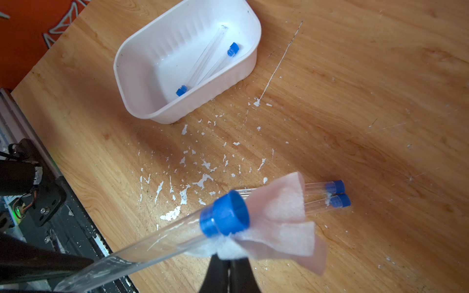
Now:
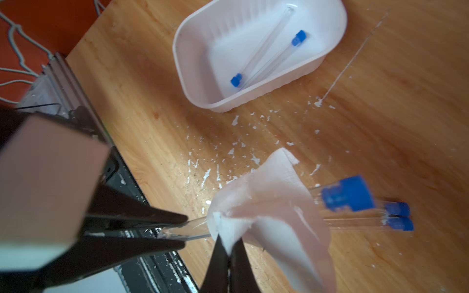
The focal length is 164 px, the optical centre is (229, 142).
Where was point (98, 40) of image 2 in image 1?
[47, 71]
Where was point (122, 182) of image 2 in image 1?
[70, 213]
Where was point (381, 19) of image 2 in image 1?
[298, 28]
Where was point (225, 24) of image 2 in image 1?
[167, 44]
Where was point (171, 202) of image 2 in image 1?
[123, 225]
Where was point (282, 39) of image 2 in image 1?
[219, 52]
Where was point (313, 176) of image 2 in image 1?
[260, 171]
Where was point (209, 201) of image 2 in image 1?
[163, 216]
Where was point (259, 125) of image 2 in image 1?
[206, 130]
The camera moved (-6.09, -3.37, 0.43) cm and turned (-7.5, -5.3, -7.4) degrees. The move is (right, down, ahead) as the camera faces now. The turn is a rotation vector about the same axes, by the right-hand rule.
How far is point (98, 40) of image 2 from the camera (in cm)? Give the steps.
In image 1: (47, 71)
Lens distortion: small, but non-square pixels can throw off triangulation
Depth ≈ 44.4 cm
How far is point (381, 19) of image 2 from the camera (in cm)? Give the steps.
In image 1: (298, 28)
Lens distortion: small, but non-square pixels can throw off triangulation
Depth ≈ 26.2 cm
